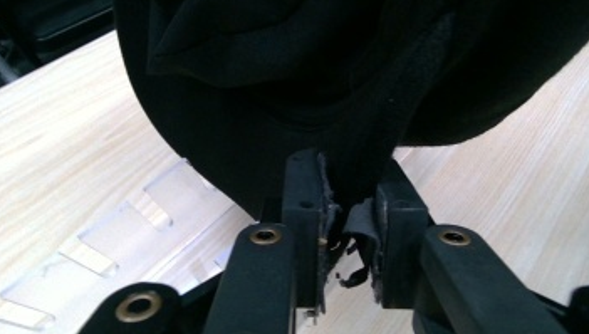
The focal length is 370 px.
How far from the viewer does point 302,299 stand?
0.08 m

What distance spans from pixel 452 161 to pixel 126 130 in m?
0.28

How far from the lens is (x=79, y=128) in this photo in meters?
0.34

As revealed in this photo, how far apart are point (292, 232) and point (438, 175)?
8.69 inches

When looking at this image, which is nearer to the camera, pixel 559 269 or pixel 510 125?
pixel 559 269

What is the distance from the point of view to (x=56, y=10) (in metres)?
1.14

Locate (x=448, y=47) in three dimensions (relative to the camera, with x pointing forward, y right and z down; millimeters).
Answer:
(67, 29, -22)

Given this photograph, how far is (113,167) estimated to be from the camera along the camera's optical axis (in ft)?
1.01

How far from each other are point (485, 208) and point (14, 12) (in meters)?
1.37

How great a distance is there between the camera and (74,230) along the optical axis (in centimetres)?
27.4

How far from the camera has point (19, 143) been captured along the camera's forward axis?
340 millimetres

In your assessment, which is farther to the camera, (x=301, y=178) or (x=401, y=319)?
(x=401, y=319)

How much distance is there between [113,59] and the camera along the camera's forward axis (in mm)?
413

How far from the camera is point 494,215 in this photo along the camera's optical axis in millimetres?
244

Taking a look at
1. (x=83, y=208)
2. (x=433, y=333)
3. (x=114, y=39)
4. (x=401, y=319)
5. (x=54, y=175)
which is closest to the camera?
(x=433, y=333)

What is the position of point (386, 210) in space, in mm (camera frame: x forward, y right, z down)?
(78, 20, 9)

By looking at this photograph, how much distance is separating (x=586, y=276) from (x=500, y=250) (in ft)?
0.16

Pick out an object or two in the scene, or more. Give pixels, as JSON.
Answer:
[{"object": "clear plastic strip", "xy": [113, 234]}]
